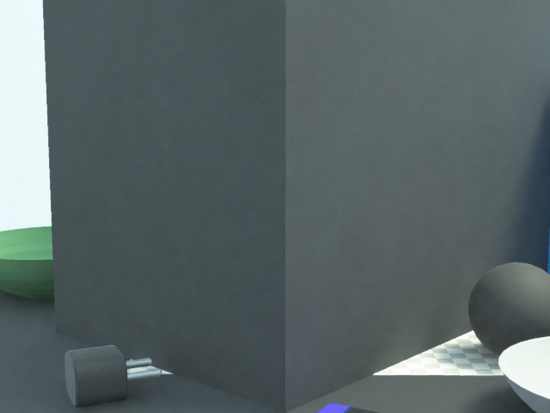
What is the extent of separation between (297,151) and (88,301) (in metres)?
0.19

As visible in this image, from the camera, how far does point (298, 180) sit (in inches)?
16.13

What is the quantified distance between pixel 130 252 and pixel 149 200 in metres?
0.04

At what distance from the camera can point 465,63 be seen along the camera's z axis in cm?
51.5

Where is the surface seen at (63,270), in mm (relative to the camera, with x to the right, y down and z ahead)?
(-135, 41, 539)

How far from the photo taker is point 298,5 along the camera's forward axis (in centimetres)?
39.7

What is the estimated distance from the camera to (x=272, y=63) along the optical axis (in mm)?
400

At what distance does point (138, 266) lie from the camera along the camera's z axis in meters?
0.49

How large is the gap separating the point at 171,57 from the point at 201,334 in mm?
149

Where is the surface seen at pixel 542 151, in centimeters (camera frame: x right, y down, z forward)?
(19.3, -3.9, 60.8)

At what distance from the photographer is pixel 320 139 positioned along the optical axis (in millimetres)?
419

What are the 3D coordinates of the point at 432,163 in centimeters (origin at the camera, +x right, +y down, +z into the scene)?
(9.3, -2.5, 49.9)

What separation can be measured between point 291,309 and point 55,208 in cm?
19.7

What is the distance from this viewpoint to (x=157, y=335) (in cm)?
48.2

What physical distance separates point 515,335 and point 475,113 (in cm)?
14.3

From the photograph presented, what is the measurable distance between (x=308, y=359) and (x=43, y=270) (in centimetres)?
24.9

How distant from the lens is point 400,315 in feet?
1.61

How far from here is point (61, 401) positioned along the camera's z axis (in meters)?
0.44
